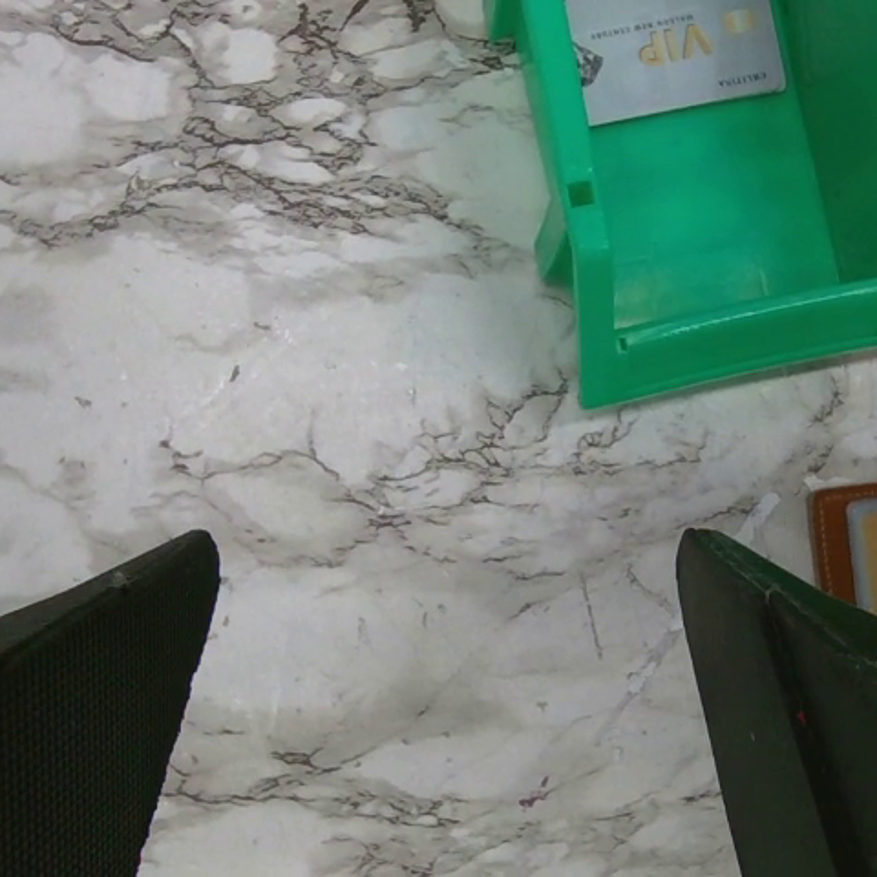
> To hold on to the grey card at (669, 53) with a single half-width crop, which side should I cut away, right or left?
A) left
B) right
A)
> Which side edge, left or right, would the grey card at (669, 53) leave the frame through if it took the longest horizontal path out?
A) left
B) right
A)
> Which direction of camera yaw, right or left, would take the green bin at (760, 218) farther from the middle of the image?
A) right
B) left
B)
